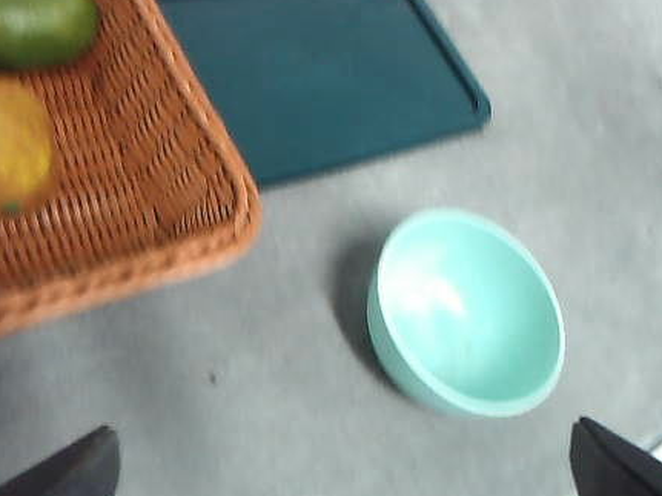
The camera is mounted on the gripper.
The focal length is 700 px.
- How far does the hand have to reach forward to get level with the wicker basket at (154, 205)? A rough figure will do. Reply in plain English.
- The approach depth from the fingertips to the wicker basket at (154, 205) is about 0.27m.
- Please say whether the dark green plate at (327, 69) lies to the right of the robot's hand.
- no
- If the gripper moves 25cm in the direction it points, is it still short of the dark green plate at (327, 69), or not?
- yes
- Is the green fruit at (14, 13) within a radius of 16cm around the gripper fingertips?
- no
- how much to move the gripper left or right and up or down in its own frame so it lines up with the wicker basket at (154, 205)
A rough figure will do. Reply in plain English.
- Aligning the claw with the wicker basket at (154, 205) in the gripper's frame takes 0.11m left and 0.03m down.
